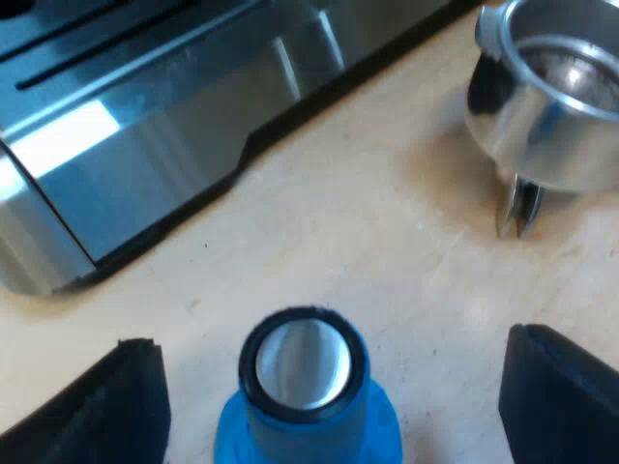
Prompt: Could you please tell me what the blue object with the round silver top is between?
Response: It is between the two dark gripper fingers.

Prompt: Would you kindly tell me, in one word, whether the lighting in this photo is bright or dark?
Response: Bright

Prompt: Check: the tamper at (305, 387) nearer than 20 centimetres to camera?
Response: Yes

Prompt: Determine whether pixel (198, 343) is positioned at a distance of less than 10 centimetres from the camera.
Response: No

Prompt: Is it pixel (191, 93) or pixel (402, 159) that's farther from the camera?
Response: Pixel (402, 159)

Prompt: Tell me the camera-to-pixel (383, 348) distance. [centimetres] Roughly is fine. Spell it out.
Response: Nineteen centimetres

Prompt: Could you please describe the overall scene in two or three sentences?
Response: A light-coloured countertop holds a shiny metal appliance base with dark slots at the upper left and a round metal cup-like part with spouts at the upper right. At the bottom centre is a blue object with a black-rimmed, silver round top. Dark gripper fingers are visible on either side of it.

